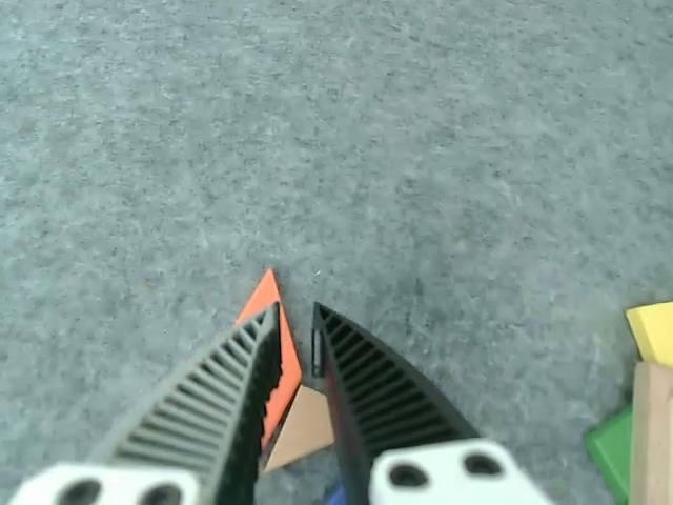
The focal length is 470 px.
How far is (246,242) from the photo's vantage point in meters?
0.215

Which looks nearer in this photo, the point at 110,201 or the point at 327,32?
the point at 110,201

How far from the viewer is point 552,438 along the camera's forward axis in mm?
199

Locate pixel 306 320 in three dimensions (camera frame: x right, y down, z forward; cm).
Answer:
(-1.2, 2.9, 20.4)

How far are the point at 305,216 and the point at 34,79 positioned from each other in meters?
0.151

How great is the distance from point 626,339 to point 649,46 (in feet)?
0.674

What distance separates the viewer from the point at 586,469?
19.6 centimetres

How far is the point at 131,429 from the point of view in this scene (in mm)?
83

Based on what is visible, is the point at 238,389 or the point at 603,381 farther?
the point at 603,381

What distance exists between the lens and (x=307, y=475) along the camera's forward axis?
18.1 centimetres

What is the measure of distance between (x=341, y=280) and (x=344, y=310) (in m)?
0.014

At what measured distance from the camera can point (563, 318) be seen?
0.221m

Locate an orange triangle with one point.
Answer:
(287, 363)

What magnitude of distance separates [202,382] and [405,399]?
0.134 ft

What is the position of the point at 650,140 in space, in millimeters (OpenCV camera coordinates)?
(182, -65, 274)

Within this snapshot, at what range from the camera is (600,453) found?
19.2 centimetres

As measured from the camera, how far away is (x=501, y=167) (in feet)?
0.823

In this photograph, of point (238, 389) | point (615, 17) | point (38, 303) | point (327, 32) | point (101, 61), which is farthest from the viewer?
point (615, 17)
